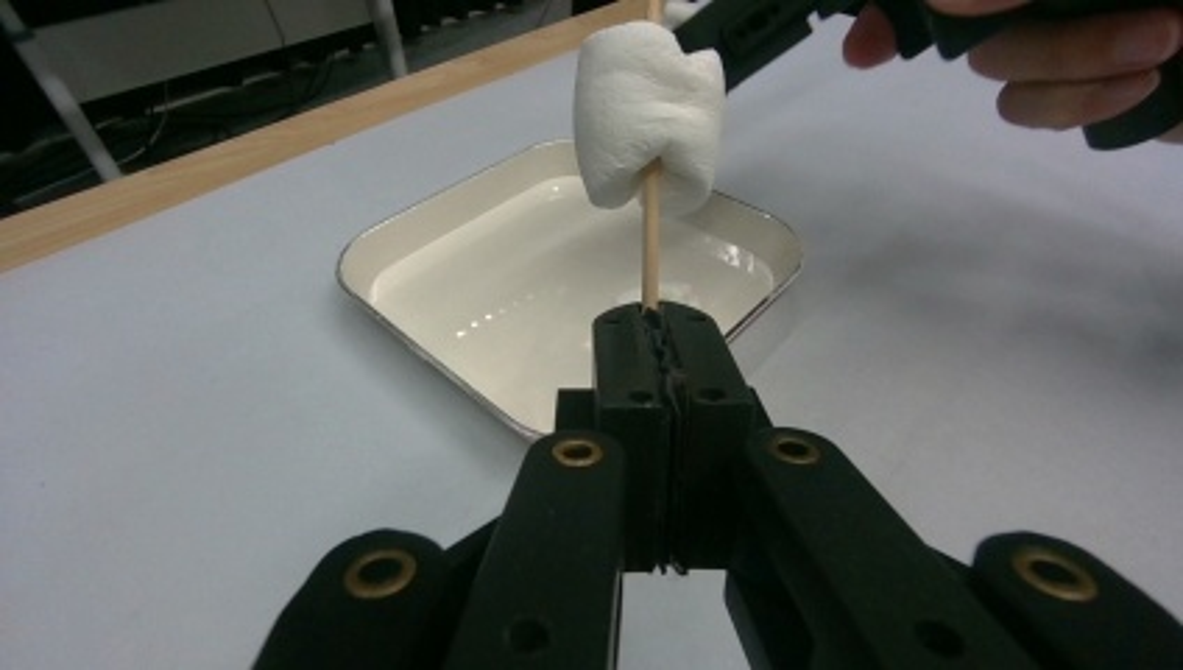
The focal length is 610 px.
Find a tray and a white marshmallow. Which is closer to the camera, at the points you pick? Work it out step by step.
Tray: pixel (422, 258), depth ≈ 27.2 cm
White marshmallow: pixel (648, 118), depth ≈ 17.9 cm
Comparison: 17.9 < 27.2
Answer: white marshmallow
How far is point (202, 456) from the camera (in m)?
0.202
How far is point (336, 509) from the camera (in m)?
0.187
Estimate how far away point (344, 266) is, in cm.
24.3
